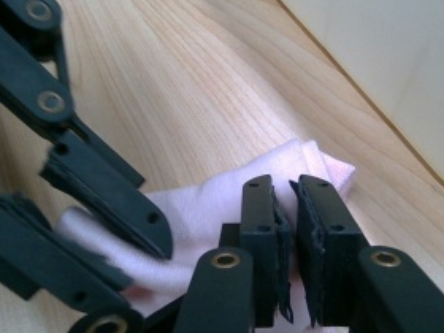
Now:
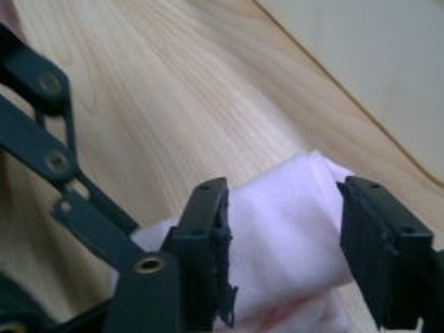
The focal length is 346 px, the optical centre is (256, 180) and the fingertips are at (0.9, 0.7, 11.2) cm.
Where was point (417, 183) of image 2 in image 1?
[428, 187]
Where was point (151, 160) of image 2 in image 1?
[138, 143]
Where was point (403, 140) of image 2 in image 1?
[415, 140]
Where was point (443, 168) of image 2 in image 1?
out of view
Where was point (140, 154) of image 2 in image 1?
[126, 135]
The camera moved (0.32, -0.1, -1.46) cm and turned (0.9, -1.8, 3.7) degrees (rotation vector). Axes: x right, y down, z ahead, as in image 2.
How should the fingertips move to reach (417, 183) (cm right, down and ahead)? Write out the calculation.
In image 1: (428, 187)
Lens distortion: small
Corrected for the turn = (428, 187) rotated by (-0.9, 1.8, -3.7) degrees = (442, 181)
Parallax in x = 442 - 417 = 25 px
Pixels from centre = 442 - 256 = 186 px
Depth = (focal length * move right - pixels from centre * move ahead) / parallax = (346 * 0.32 - 186 * (-1.46)) / 25 = (110.72 - (-271.56)) / 25 = 382.28 / 25 = 15.3 cm
Right of the camera = (x - centre x) * depth / focal length = (417 - 256) * 15.3 / 346 = 7.1 cm
Down from the camera = (y - centre y) * depth / focal length = (183 - 180) * 15.3 / 346 = 0.1 cm
From the fingertips = (right, down, depth) - fingertips = (7.1, 0.1, 15.3) - (0.9, 0.7, 11.2) = (6.2, -0.6, 4.1) cm
Between the fingers? no
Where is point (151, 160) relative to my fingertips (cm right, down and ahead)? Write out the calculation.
In image 1: (138, 143)
Lens distortion: small
Corrected for the turn = (138, 143) rotated by (-0.9, 1.8, -3.7) degrees = (148, 156)
Parallax in y = 156 - 160 = -4 px, too small to triangulate
Depth: about 16.9 cm
Right of the camera = (x - centre x) * depth / focal length = (151 - 256) * 16.9 / 346 = -5.1 cm
Down from the camera = (y - centre y) * depth / focal length = (160 - 180) * 16.9 / 346 = -1.0 cm
From the fingertips = (right, down, depth) - fingertips = (-5.1, -1.0, 16.9) - (0.9, 0.7, 11.2) = (-6.0, -1.7, 5.7) cm
Between the fingers? no
